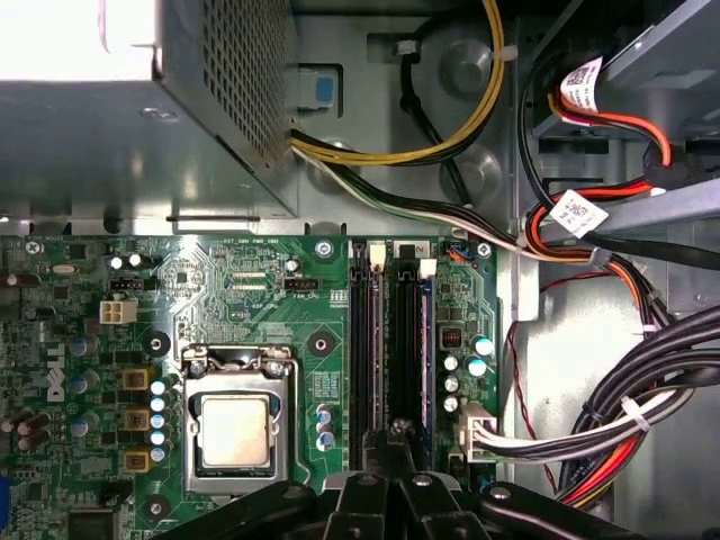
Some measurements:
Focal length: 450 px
Question: Tell me which of pixel <169, 183> and the long black plastic slot rails at <404, 338> sits nearer to the lens. Answer in a sentence.
Answer: Weighing pixel <169, 183> against the long black plastic slot rails at <404, 338> for camera distance, the nearer is pixel <169, 183>.

Question: What's farther from the viewpoint: pixel <671, 380> or pixel <83, 251>? Answer in a sentence.
Answer: Of pixel <671, 380> and pixel <83, 251>, the more remote from the camera is pixel <83, 251>.

Question: Say how far the green motherboard at <246, 293> is from the long black plastic slot rails at <404, 338>. Answer in centimeters. Answer in a sentence.
Answer: A string stretched from the green motherboard at <246, 293> to the long black plastic slot rails at <404, 338> would measure 7.3 cm.

Question: Range to pixel <483, 279> (centimeters)? Tell me briefly.
Answer: The photo places pixel <483, 279> at a depth of 20.3 cm.

Question: Is the green motherboard at <246, 293> at less than 10 cm from the camera?
Answer: no

Question: In this picture, how far from the camera is pixel <132, 383> (centimeters)? Tell me briefly.
Answer: Pixel <132, 383> has a depth from the camera of 19.6 cm.

Question: Range to pixel <479, 37> (centimeters)? Tell me briefly.
Answer: The depth of pixel <479, 37> is 21.3 cm.

